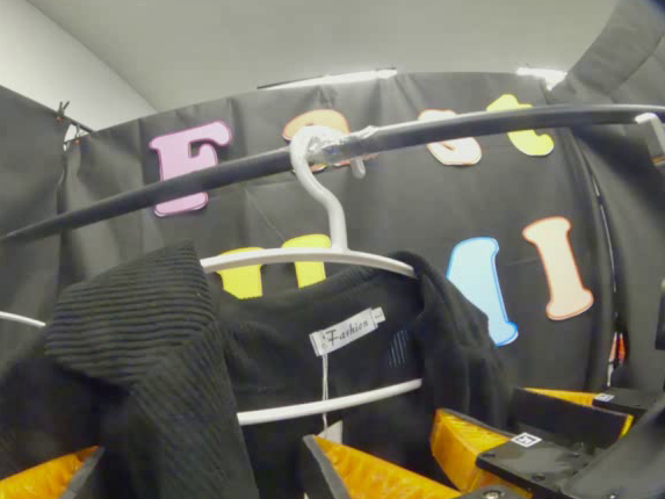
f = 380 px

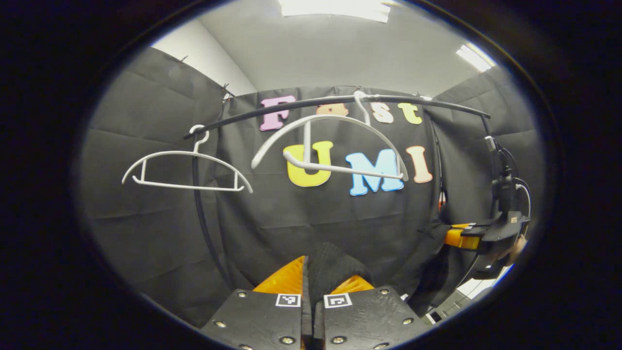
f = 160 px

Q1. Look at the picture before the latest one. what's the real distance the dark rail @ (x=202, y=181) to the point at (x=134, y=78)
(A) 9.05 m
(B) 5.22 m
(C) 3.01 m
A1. C

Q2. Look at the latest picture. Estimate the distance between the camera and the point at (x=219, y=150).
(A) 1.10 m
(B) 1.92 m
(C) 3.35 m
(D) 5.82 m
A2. A

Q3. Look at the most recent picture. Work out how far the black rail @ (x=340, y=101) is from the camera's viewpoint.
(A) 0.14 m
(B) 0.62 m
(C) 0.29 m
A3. C

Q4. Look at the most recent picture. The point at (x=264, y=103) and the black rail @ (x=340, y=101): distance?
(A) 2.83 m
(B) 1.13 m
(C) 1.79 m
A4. B

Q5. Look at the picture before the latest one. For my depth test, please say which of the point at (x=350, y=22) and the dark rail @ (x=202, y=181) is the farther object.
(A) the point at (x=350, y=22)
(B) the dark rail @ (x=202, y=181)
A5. A

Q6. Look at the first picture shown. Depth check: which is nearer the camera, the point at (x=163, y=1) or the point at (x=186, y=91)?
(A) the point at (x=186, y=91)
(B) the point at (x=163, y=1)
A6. B

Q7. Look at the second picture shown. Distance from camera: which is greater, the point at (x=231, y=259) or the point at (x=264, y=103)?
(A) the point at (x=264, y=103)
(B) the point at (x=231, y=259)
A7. A

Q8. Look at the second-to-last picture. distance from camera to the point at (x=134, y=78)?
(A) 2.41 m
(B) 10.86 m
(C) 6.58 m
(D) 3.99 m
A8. A

